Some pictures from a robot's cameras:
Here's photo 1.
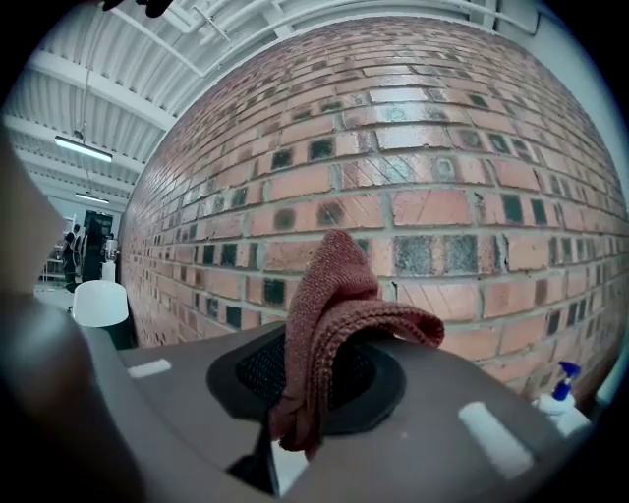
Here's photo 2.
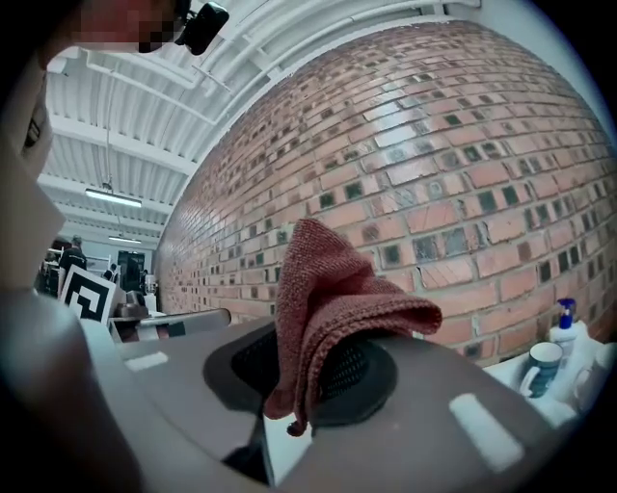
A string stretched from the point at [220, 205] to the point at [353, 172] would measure 77.4cm.
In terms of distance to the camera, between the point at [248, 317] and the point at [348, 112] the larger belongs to the point at [248, 317].
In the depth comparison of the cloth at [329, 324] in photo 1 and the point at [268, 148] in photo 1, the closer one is the cloth at [329, 324] in photo 1.
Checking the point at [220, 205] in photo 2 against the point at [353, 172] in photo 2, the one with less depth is the point at [353, 172] in photo 2.
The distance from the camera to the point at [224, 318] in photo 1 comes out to 26.9cm.
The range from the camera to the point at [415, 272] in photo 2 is 26.2cm.
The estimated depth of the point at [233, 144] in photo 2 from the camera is 85.0cm.
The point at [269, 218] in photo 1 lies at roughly 24.8cm from the camera.
